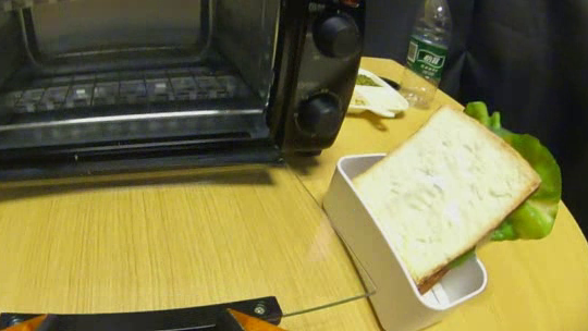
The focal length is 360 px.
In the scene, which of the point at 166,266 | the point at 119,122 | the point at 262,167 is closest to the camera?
the point at 166,266

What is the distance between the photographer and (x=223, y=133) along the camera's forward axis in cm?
27.0

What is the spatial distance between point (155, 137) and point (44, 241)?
12.2cm

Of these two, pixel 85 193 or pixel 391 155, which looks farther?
pixel 391 155

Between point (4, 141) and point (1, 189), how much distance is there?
0.050 m

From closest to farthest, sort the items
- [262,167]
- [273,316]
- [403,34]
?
[273,316] → [262,167] → [403,34]

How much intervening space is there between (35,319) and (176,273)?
102 mm

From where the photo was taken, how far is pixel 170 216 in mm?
238

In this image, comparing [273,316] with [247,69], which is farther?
[247,69]

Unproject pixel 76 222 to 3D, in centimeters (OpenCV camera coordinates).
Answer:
(-15.1, 4.8, 20.8)

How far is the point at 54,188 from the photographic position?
227 millimetres

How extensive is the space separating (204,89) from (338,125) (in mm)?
123

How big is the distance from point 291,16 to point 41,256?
252mm

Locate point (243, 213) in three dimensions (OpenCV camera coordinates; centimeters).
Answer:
(-3.7, 4.1, 25.8)

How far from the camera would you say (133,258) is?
19.9cm

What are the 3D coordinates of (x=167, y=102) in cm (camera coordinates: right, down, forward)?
(-10.4, -6.1, 27.4)

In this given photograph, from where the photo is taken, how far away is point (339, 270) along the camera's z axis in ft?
0.770

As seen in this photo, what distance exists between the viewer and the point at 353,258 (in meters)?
0.241

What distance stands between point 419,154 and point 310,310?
15.4 centimetres

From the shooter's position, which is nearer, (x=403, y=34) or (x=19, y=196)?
(x=19, y=196)

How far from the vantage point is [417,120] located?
474 millimetres

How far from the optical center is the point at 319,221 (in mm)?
270

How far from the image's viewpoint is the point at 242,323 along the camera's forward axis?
133 millimetres
